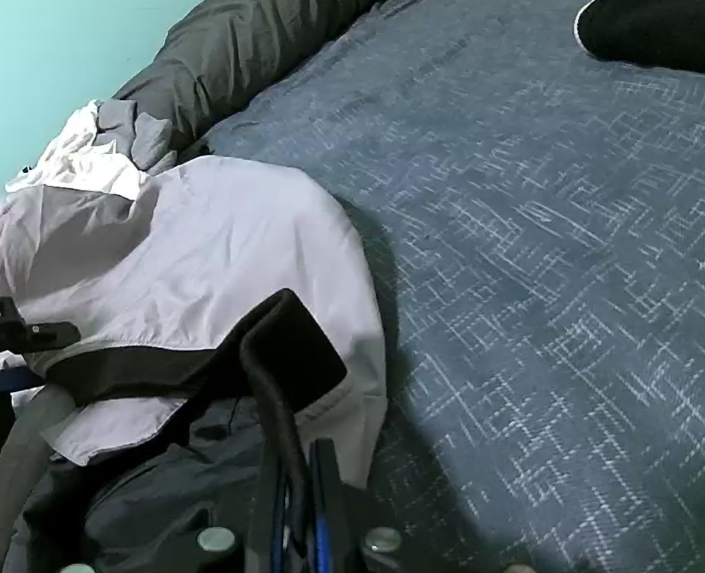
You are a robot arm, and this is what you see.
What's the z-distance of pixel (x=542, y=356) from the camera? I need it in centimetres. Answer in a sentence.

The depth of pixel (x=542, y=356) is 14.7 centimetres.

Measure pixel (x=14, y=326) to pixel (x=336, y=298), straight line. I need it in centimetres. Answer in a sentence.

The 3D distance between pixel (x=14, y=326) and pixel (x=336, y=298) comes to 18.5 centimetres.

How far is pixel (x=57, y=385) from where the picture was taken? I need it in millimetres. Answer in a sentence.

Measured from the camera, pixel (x=57, y=385) is 230 millimetres away.

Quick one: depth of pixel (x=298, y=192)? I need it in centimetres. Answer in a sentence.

Pixel (x=298, y=192) lies at roughly 25.4 centimetres from the camera.

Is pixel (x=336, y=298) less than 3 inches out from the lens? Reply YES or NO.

NO

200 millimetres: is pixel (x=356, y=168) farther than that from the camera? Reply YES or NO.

YES

